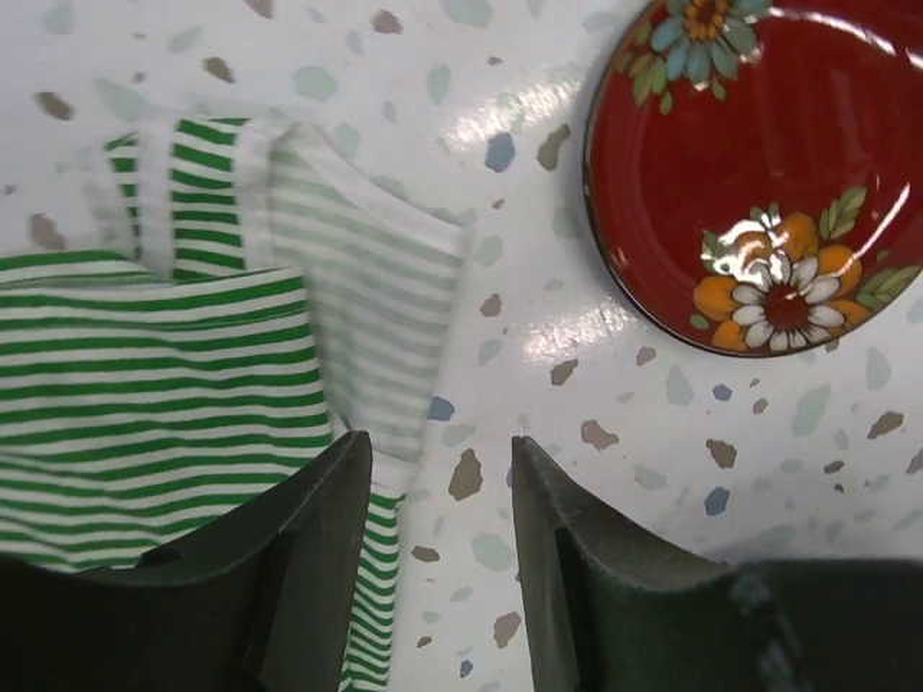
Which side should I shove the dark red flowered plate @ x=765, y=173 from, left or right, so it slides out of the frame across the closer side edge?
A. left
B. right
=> A
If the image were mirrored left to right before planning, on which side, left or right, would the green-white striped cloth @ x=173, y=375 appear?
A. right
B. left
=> A
